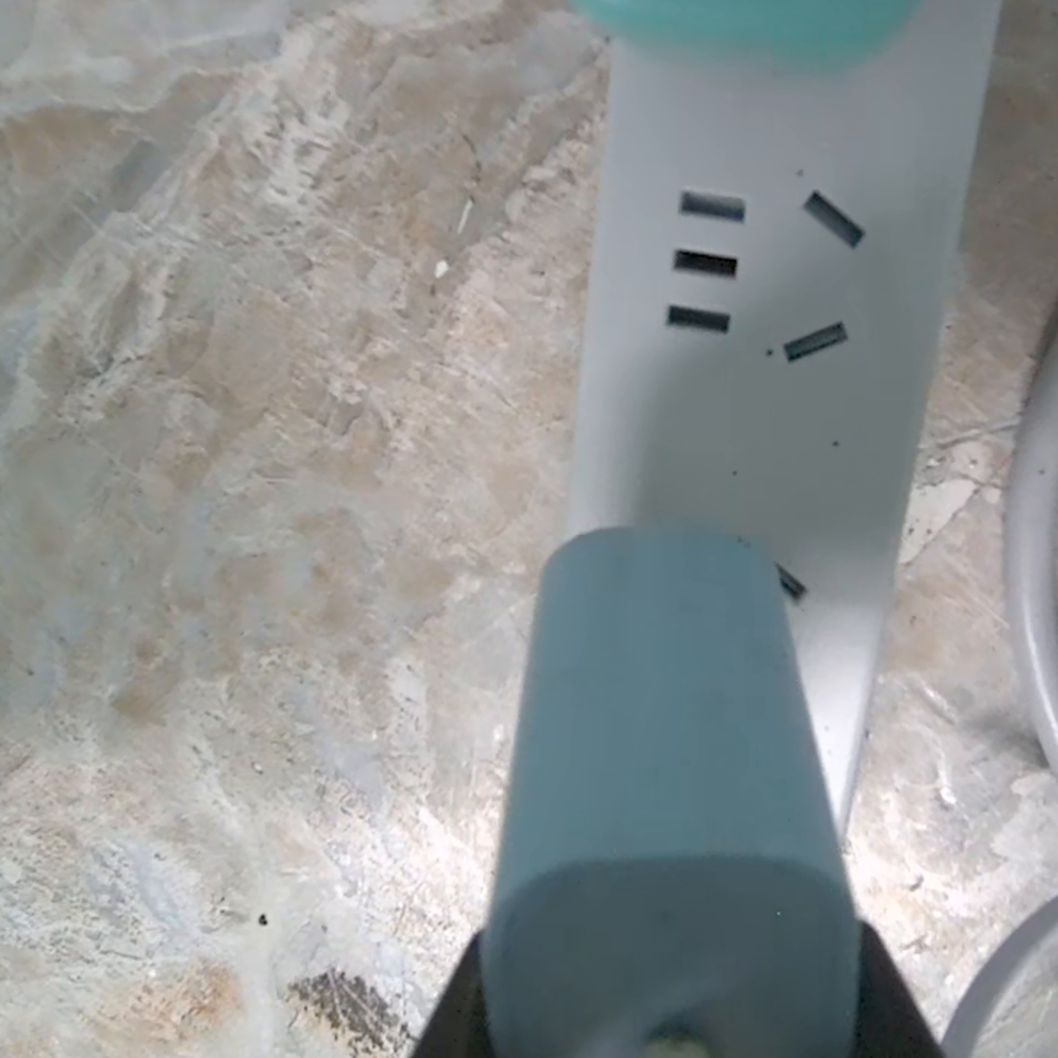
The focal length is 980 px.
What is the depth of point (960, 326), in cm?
14.4
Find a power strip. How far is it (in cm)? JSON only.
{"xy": [783, 180], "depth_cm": 11.3}
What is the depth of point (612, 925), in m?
0.074
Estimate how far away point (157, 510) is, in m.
0.168
